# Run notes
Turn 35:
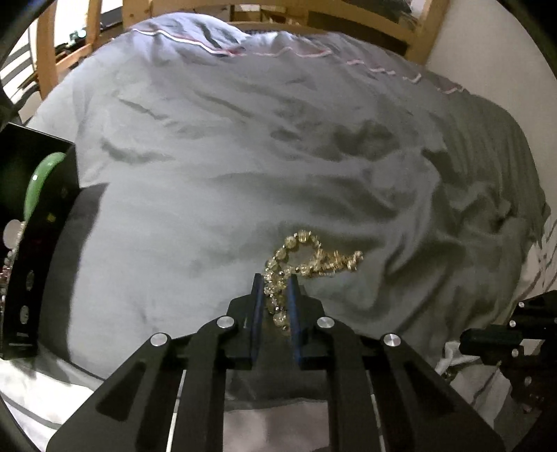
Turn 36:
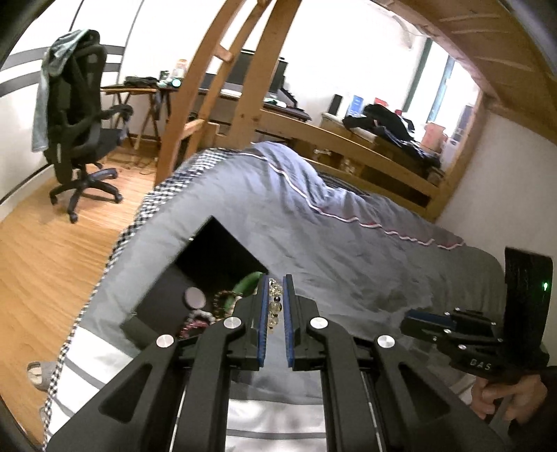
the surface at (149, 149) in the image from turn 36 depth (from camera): 1801 mm
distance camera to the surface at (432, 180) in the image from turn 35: 158 mm
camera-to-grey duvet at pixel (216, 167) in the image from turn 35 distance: 160 mm
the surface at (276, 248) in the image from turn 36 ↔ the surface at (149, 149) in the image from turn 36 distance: 2103 mm
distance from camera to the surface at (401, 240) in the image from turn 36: 600 mm
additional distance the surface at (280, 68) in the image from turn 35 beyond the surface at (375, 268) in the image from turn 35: 121 mm
